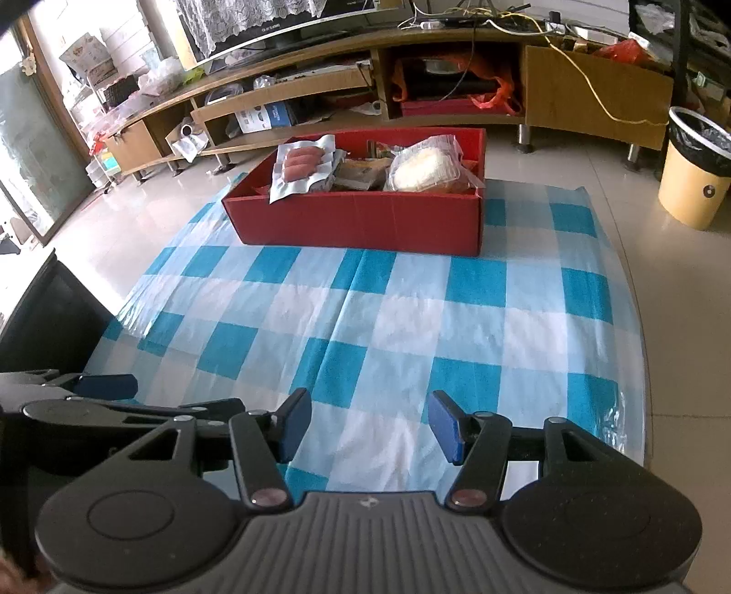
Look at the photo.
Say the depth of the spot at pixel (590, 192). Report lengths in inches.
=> 29
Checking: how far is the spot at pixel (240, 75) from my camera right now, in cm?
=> 78
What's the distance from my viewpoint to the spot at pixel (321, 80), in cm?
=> 77
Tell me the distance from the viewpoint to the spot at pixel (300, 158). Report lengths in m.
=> 0.33
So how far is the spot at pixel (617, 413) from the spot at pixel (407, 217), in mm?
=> 248
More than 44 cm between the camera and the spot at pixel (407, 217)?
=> nope
